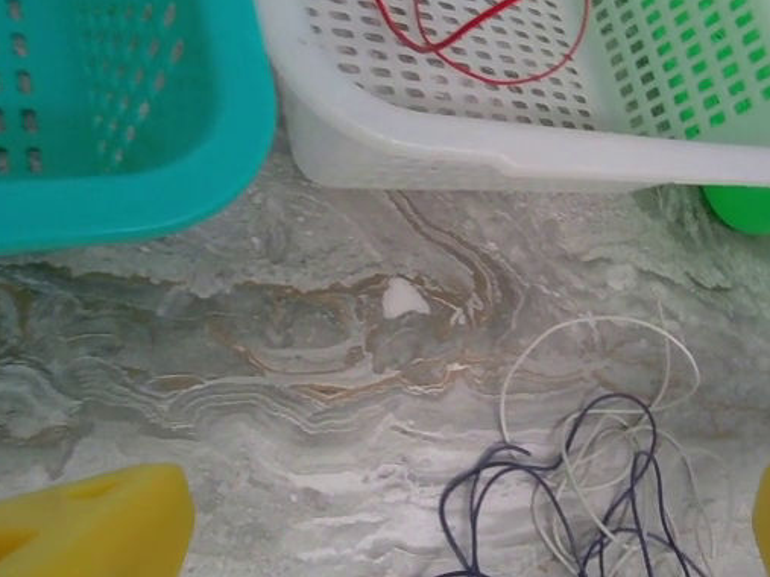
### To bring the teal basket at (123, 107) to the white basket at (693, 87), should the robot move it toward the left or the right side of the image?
right

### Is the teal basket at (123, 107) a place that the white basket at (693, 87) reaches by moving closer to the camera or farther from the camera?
closer

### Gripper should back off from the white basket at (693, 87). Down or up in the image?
down

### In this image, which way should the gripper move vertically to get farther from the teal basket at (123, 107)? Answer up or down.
down

